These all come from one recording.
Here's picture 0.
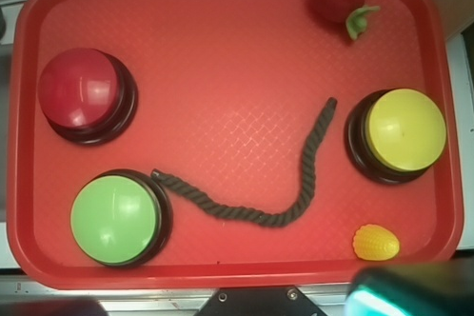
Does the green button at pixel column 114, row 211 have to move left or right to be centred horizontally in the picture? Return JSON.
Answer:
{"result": "right"}
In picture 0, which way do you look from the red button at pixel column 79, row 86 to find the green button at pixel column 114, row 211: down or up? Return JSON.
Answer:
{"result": "down"}
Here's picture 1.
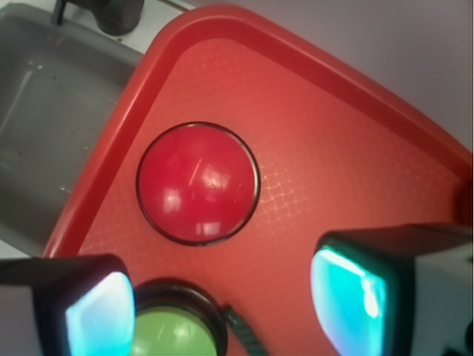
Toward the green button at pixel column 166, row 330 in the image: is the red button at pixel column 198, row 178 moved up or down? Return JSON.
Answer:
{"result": "down"}
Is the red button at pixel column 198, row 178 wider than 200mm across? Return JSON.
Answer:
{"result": false}
